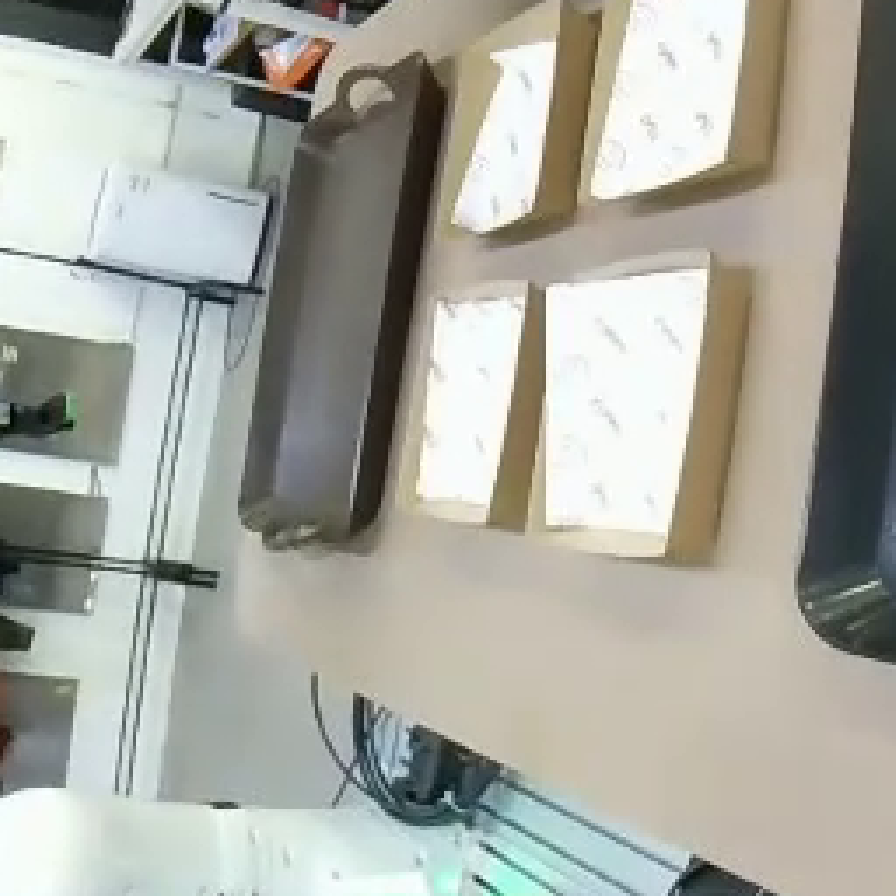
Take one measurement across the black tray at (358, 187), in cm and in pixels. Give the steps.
Physical size ≈ 40.9 cm
Edge pixels: (302, 545), (378, 71)
Apparent size = √((378 − 302)² + (545 − 71)²) = 480 px
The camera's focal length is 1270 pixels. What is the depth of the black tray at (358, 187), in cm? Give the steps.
Depth = focal length × physical size ÷ apparent size = 1270 × 40.9 ÷ 480 = 108.2 cm
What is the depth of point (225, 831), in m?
1.04
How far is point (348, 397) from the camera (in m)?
1.01
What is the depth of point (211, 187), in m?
4.20
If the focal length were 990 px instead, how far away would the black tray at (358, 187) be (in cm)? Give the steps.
Depth = focal length × physical size ÷ apparent size = 990 × 40.9 ÷ 480 = 84.4 cm
